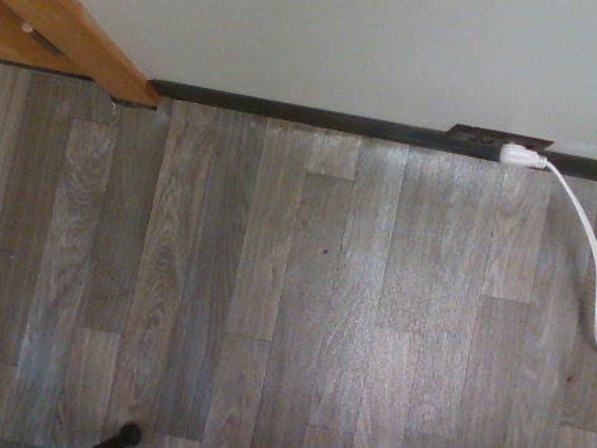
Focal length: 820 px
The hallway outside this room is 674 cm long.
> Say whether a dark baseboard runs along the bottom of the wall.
Yes, it does.
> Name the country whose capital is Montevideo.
Montevideo is the capital of Uruguay.
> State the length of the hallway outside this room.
674 cm
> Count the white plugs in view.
There is one white plug.
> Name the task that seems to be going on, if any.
No clear task is visible.
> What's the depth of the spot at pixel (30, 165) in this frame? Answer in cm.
118.1
